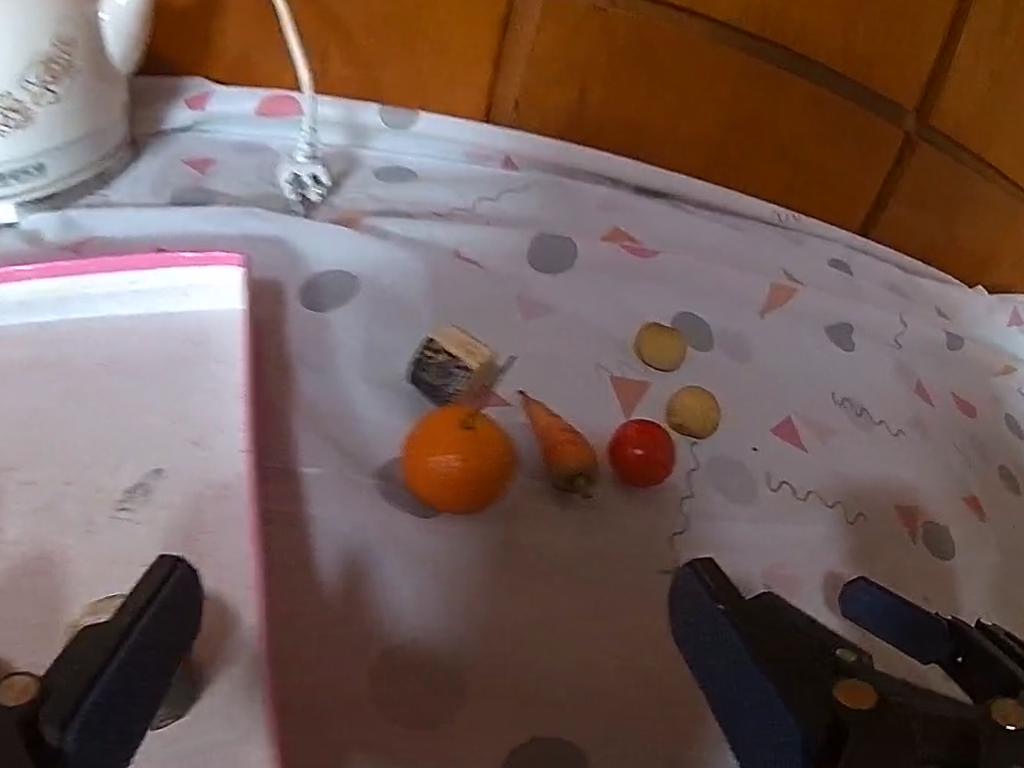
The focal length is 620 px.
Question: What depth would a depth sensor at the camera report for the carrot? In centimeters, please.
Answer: Somewhere near 24.7 centimetres.

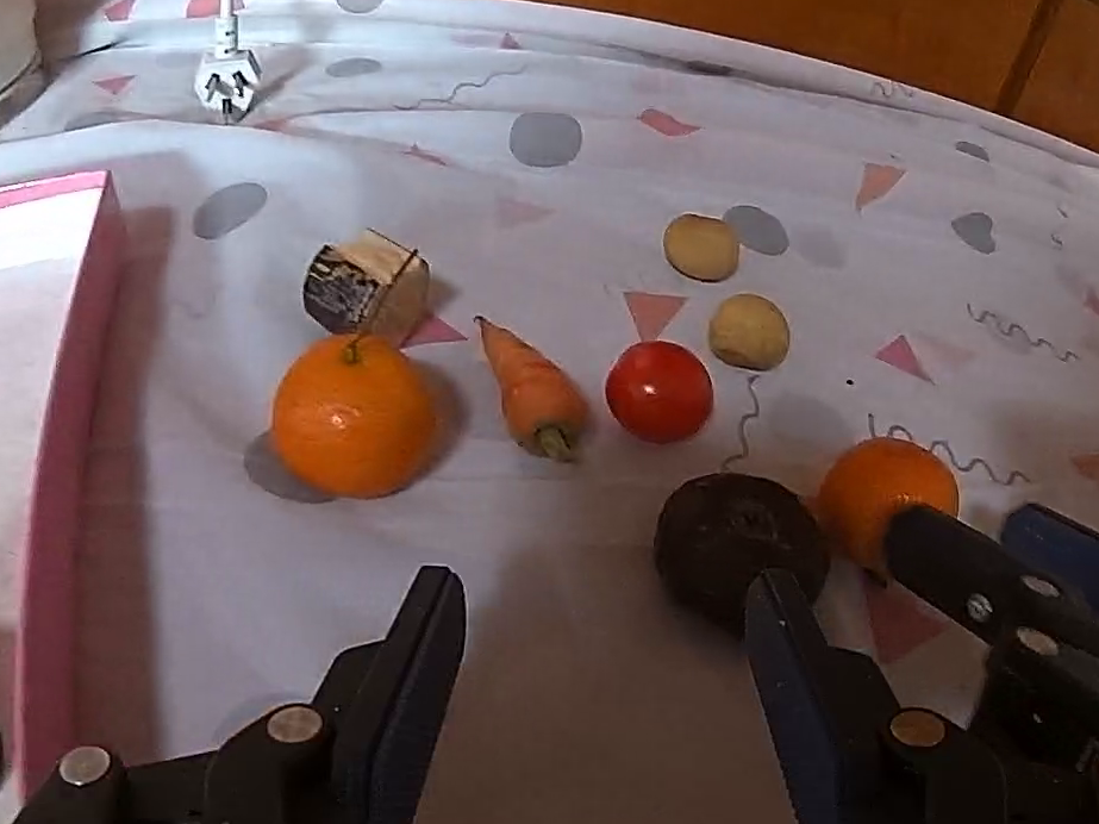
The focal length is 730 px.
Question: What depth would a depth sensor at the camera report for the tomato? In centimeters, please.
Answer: Somewhere near 20.4 centimetres.

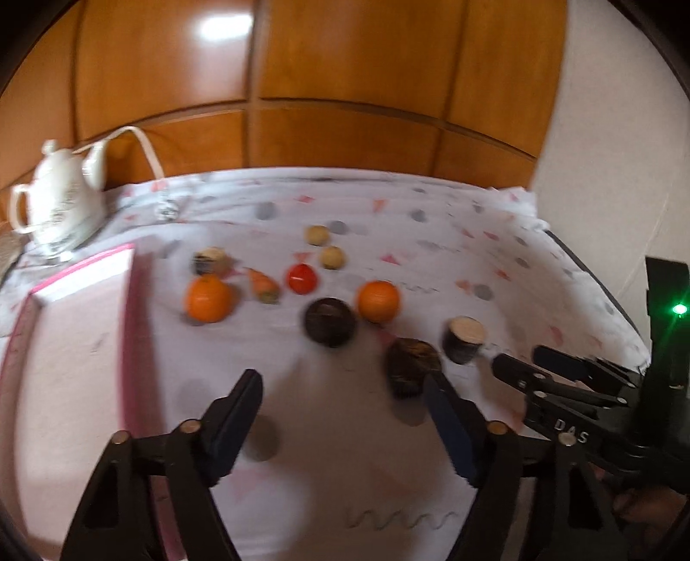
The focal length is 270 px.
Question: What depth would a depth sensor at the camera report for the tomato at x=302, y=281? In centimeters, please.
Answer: Somewhere near 23.8 centimetres.

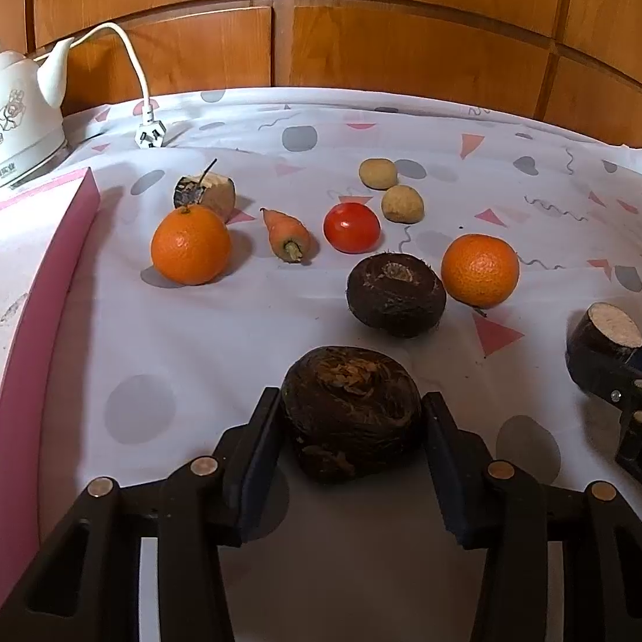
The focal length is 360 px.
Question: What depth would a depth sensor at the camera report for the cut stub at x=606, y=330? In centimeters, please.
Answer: Somewhere near 14.0 centimetres.

